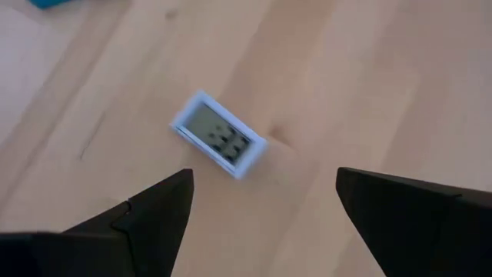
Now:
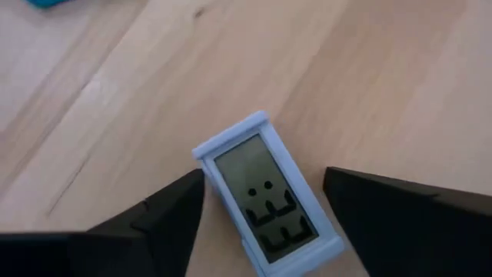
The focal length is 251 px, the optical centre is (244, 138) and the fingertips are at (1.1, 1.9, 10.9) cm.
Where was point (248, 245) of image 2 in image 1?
[220, 162]
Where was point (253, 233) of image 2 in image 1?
[220, 155]
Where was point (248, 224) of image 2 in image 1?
[216, 151]
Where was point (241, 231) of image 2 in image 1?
[212, 155]
